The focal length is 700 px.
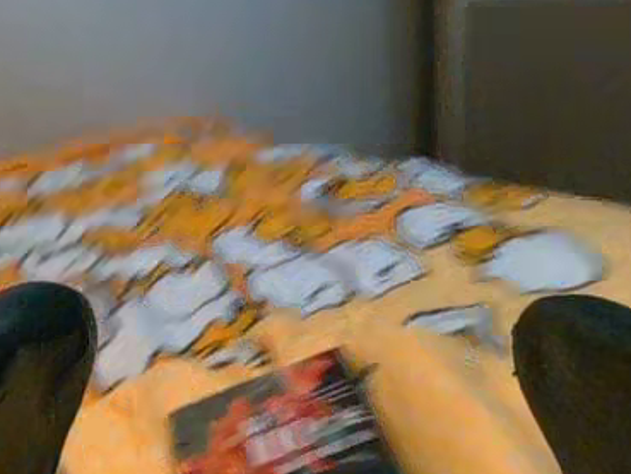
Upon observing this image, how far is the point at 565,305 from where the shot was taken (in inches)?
3.93

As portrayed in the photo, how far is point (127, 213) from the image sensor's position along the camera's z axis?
3.222 ft

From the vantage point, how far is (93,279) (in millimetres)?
780

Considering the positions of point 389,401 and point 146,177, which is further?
point 146,177

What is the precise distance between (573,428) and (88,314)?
6.8 cm

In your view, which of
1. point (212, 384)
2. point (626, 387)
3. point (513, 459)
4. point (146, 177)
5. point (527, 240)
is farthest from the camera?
point (146, 177)

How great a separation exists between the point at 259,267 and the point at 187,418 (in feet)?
0.983

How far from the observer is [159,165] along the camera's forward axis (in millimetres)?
1184

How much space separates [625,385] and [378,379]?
1.287 ft

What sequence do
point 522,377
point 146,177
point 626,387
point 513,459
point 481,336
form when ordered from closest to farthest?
1. point 626,387
2. point 522,377
3. point 513,459
4. point 481,336
5. point 146,177

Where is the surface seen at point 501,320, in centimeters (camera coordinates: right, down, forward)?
(16.5, 7.6, 63.9)

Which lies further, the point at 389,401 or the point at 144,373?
the point at 144,373

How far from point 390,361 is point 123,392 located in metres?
0.219

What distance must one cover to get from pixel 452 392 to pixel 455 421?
2.1 centimetres

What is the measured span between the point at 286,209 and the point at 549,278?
36.1 centimetres

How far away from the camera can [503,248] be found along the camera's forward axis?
77.6 cm

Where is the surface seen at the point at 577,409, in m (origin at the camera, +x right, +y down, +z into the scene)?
(0.034, 0.023, 0.093)

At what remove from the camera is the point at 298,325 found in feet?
2.157

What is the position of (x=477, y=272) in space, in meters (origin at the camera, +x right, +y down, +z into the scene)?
(0.164, 0.038, 0.729)

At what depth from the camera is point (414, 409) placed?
1.402 feet

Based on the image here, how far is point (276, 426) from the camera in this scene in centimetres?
47.2

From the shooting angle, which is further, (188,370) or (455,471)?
(188,370)

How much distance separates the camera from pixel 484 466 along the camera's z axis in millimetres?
373
